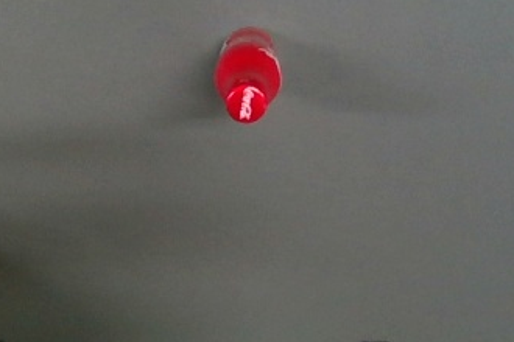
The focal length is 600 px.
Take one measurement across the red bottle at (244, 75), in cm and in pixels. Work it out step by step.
Physical size: about 5.3 cm
Edge pixels: (215, 85), (279, 65)
Size in pixels = sqrt((279 - 215)^2 + (85 - 65)^2) = 67 px
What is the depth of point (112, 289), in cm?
66.6
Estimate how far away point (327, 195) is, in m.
0.615
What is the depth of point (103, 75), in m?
0.587
